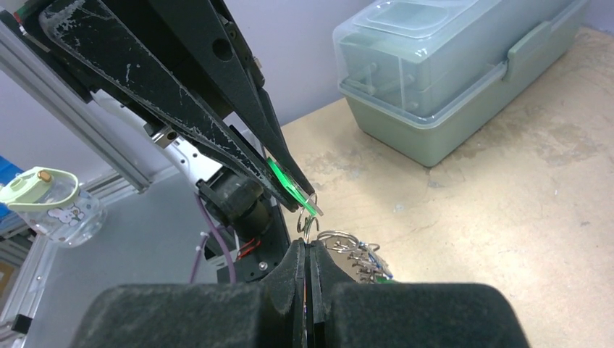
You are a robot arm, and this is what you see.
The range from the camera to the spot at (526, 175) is 464 mm.
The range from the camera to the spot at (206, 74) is 138 mm.
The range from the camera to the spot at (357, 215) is 515 mm.
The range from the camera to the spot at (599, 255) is 368 mm.
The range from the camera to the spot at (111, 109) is 422 mm.
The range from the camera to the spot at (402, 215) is 488 mm.
